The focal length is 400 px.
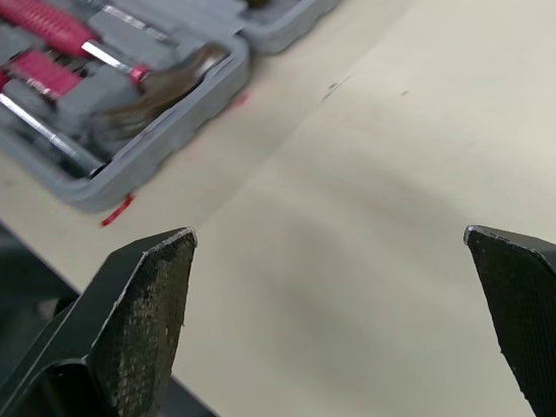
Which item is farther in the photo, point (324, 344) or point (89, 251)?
point (89, 251)

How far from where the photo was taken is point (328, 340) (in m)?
0.146

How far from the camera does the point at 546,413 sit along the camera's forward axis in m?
0.068

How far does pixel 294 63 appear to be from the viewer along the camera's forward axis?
226 millimetres

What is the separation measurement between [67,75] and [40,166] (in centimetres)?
5.8

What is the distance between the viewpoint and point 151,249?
7.6cm

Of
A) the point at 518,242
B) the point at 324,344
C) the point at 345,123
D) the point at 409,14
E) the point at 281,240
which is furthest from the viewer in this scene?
the point at 409,14

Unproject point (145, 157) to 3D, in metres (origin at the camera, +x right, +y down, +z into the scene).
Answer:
(-0.061, -0.023, 0.187)

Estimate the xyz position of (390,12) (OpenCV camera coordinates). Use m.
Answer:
(0.069, -0.119, 0.241)

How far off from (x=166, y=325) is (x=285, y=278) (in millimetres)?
88

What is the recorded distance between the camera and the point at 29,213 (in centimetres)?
19.2

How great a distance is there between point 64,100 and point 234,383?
161mm

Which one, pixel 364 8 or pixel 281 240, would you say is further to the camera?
pixel 364 8

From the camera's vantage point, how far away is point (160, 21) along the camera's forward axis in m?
0.236

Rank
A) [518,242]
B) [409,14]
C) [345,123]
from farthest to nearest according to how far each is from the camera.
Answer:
[409,14]
[345,123]
[518,242]

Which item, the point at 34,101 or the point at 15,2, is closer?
the point at 34,101

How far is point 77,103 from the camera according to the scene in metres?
0.206

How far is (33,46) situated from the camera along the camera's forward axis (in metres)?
0.232

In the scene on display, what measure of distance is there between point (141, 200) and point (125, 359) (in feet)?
0.448

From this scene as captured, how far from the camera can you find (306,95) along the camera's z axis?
214 mm

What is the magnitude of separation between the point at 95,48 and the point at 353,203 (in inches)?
6.60

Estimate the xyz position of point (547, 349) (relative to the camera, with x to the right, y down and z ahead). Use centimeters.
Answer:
(4.7, 2.5, 6.7)

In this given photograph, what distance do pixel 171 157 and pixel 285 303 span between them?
0.094m
